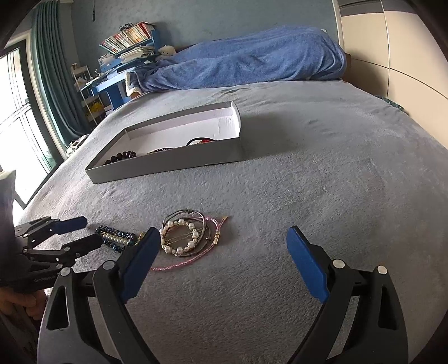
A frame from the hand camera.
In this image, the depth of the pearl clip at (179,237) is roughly 16.2 centimetres.
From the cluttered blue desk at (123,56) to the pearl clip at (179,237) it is 154.6 centimetres.
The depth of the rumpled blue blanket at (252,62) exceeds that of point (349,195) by 62.8 centimetres.
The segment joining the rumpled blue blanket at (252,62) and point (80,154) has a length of 94.6 centimetres.
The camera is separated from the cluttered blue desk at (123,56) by 94.6 centimetres.
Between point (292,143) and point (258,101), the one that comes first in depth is point (292,143).
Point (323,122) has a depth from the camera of 30.4 centimetres.
